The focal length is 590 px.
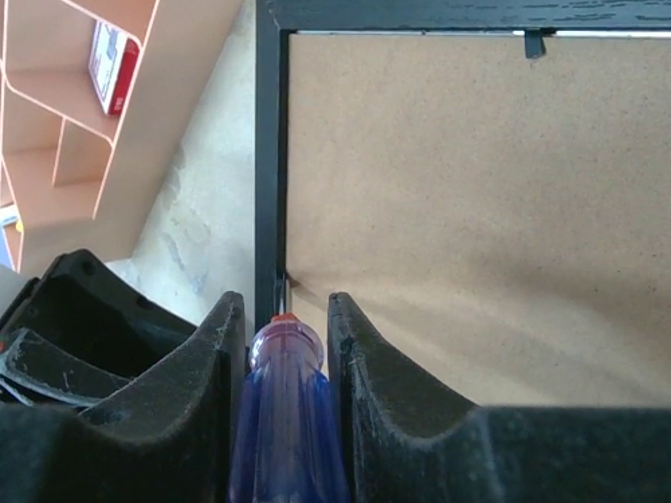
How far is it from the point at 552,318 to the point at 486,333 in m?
0.022

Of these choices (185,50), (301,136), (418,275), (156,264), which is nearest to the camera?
(418,275)

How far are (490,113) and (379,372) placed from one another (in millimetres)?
93

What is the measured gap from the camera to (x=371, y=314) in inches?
8.33

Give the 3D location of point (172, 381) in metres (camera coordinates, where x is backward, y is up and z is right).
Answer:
(-0.087, -0.020, -0.025)

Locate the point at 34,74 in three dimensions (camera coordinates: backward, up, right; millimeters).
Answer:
(-327, 104, -176)

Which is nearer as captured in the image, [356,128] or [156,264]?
[356,128]

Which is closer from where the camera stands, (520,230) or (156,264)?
(520,230)

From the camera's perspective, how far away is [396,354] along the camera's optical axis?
0.102 meters

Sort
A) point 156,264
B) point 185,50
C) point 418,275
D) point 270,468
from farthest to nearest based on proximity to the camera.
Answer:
1. point 156,264
2. point 185,50
3. point 418,275
4. point 270,468

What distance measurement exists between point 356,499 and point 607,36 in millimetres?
111

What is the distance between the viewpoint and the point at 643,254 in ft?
0.441

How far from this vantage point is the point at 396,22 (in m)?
0.173

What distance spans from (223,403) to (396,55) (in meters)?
0.127

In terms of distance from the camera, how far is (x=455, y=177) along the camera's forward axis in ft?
0.563

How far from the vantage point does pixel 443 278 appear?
18.2 centimetres

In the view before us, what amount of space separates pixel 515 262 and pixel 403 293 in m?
0.046

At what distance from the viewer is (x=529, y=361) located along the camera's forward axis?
0.162 meters

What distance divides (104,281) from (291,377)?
0.196m

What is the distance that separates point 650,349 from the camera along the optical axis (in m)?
0.137

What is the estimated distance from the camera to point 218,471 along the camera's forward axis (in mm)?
85

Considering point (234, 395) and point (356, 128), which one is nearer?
point (234, 395)

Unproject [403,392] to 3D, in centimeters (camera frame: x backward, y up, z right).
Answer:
(-8.5, -2.0, 1.0)
